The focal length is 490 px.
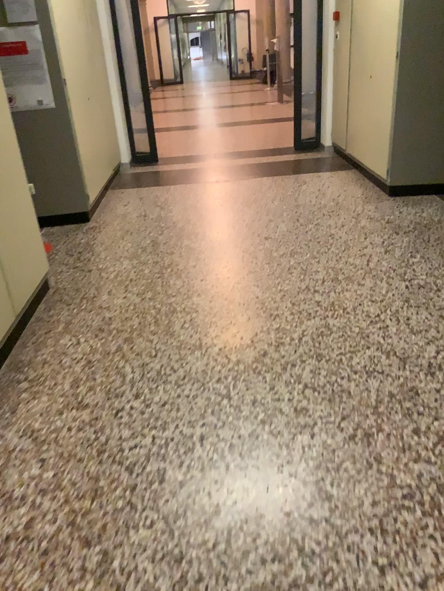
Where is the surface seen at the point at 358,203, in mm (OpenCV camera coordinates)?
(1221, -764, 4371)

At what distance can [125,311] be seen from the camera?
112 inches

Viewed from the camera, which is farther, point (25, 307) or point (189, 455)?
point (25, 307)

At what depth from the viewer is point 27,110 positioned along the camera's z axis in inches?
152

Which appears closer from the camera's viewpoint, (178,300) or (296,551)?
(296,551)

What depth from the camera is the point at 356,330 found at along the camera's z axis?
250cm

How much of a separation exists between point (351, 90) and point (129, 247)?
9.42ft

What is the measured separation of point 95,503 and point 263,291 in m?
1.65

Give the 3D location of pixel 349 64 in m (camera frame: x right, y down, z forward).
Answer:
(1.29, -2.26, 4.94)

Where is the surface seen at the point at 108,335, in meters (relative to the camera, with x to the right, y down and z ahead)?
(-0.60, 0.25, 2.63)

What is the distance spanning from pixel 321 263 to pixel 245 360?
3.91ft

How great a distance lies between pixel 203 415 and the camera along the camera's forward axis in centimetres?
201

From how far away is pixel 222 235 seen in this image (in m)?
3.88

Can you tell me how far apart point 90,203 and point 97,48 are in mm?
1668

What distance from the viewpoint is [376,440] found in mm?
1821

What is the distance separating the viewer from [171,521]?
5.14 feet

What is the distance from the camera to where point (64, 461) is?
1823mm

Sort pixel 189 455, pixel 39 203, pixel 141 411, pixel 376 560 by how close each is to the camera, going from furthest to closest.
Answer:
1. pixel 39 203
2. pixel 141 411
3. pixel 189 455
4. pixel 376 560

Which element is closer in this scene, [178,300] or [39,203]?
[178,300]

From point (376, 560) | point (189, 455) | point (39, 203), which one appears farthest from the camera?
point (39, 203)

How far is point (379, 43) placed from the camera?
4.08m

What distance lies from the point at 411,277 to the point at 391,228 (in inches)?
34.5

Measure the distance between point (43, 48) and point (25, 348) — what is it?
2482mm
